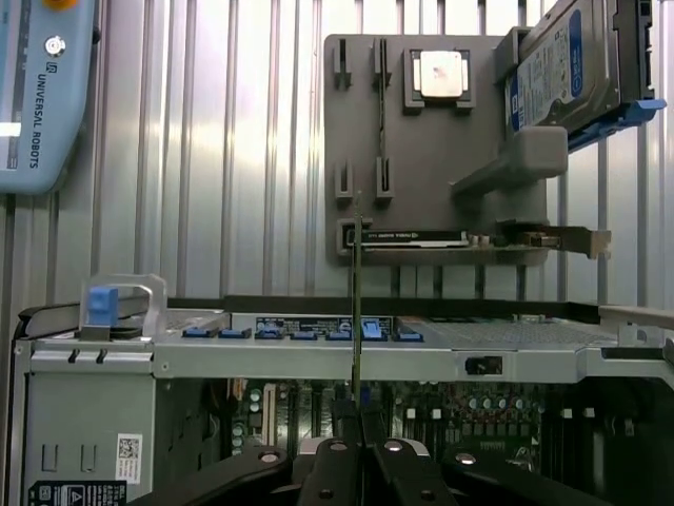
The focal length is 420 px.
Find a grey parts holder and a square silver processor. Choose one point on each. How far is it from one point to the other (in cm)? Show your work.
Grey parts holder: pixel (417, 142), depth: about 38.3 cm
Square silver processor: pixel (440, 67), depth: about 37.3 cm
Gap across the image: about 6.8 cm
Depth gap = 38.3 - 37.3 = 1.0 cm
Distance = sqrt(gap across the image^2 + depth gap^2) = sqrt(6.8^2 + 1.0^2) = 6.9 cm
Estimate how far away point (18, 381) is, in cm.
21.1
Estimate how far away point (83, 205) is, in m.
0.378
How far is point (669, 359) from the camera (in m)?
0.235
